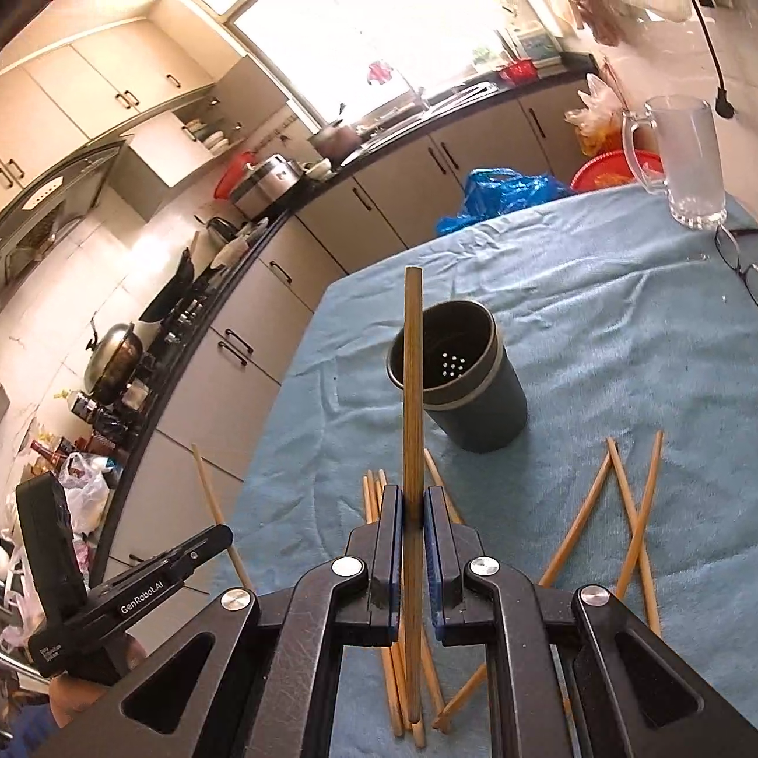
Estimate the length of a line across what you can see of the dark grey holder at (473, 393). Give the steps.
Physical span ≈ 12.2 cm
Edges: (436, 305), (493, 449)
Span in the image = √((493 − 436)² + (449 − 305)²) = 155 px
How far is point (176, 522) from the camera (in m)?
0.83
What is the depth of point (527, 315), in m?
0.35
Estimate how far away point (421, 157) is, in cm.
116.0
